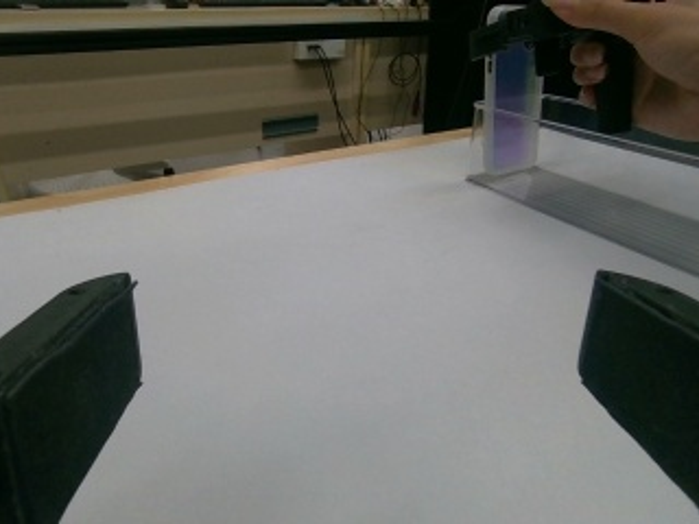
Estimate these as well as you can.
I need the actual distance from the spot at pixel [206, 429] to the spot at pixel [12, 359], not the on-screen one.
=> About 151 millimetres.
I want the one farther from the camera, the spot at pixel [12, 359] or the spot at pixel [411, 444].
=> the spot at pixel [411, 444]
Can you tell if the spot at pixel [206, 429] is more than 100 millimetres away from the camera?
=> Yes.
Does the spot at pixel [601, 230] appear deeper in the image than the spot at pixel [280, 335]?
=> Yes.
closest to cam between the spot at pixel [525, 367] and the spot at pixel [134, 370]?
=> The spot at pixel [134, 370] is in front.
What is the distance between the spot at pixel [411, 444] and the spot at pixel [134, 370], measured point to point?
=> Just about 138 millimetres.
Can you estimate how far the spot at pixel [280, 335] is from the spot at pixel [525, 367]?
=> Best guess: 124 millimetres.
